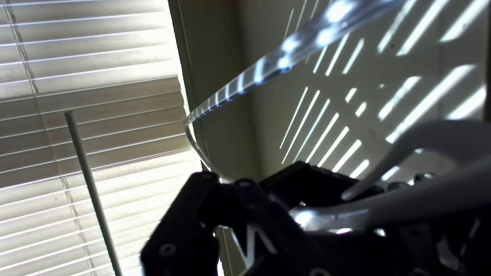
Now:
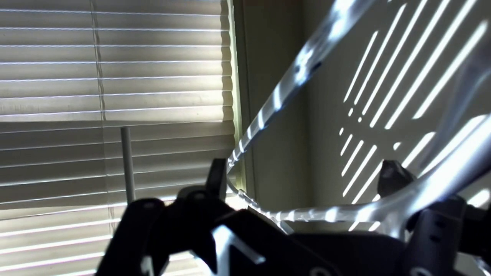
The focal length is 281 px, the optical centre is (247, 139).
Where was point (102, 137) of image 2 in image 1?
[38, 108]
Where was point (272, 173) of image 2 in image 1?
[220, 125]
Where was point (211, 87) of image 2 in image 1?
[149, 42]
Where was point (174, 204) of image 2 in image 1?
on the gripper
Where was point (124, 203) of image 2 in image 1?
[78, 171]
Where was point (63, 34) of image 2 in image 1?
out of view
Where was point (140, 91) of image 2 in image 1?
[71, 55]
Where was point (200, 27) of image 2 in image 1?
out of view
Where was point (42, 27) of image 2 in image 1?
out of view
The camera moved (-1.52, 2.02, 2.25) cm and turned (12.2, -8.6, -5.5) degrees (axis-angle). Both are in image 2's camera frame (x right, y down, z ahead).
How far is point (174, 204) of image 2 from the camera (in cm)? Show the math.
In image 1: it moves with the camera, so can't triangulate
Estimated depth ≈ 11.9 cm
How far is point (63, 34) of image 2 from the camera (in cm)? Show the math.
In image 1: out of view, so can't triangulate
Estimated depth ≈ 36.6 cm
